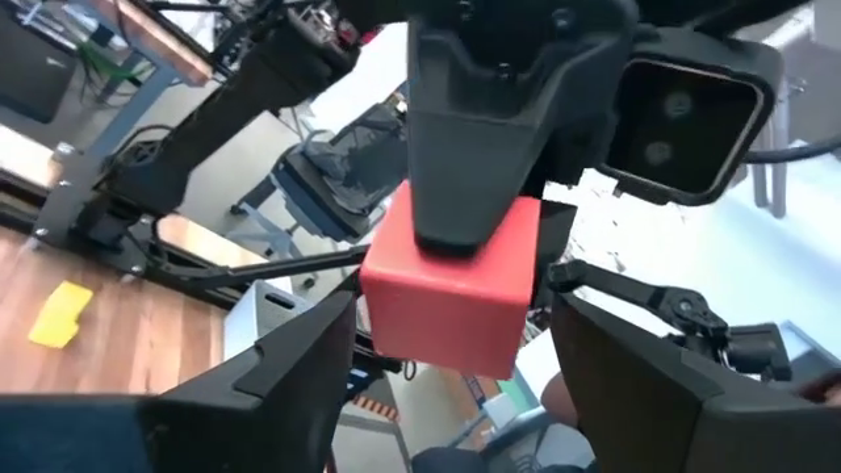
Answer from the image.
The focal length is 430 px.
the yellow block max extent: 7 cm
the yellow block est. width: 4 cm
